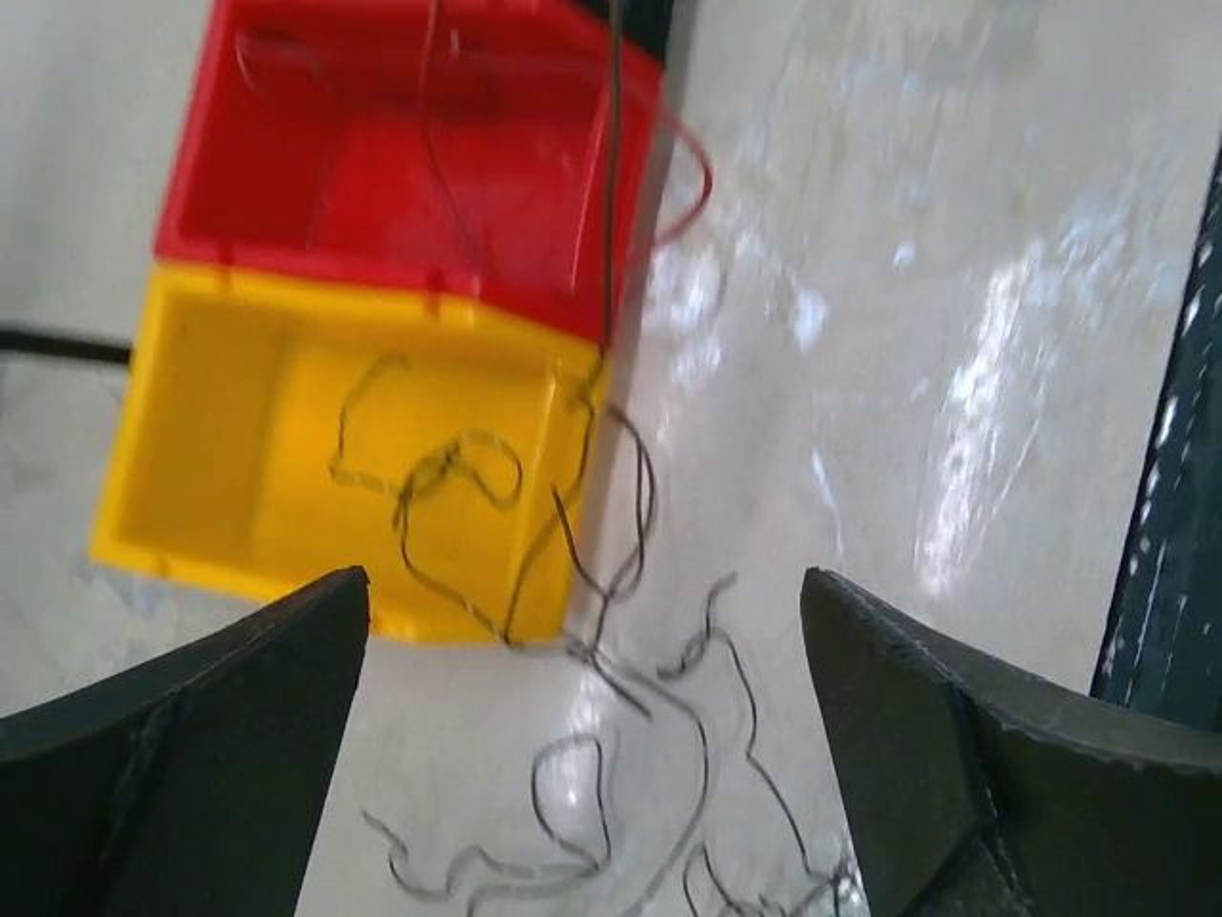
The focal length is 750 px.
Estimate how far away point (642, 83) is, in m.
0.301
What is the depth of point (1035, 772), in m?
0.068
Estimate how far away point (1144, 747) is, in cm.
6.5
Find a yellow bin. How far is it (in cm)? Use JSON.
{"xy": [316, 428], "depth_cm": 35.4}
